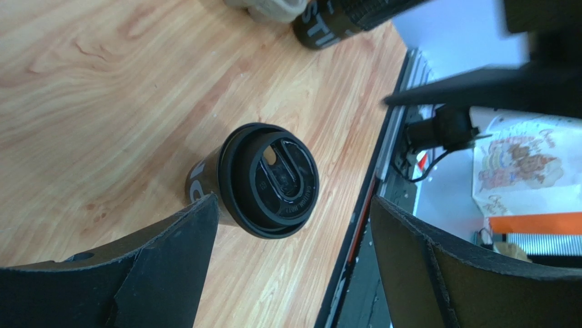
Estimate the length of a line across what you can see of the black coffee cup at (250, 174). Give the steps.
Actual size ≈ 8.7 cm
Endpoints: (215, 149), (309, 217)
Size in the image = √((309 − 215)² + (217 − 149)²) = 116 px
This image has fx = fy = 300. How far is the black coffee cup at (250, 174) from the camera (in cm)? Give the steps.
Depth = focal length × actual size ÷ size in the image = 300 × 8.7 ÷ 116 = 22.5 cm
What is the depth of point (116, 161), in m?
0.25
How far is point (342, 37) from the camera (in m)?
0.41
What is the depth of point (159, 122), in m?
0.28
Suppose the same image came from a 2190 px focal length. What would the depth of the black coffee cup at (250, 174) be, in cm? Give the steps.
Depth = focal length × actual size ÷ size in the image = 2190 × 8.7 ÷ 116 = 164.2 cm
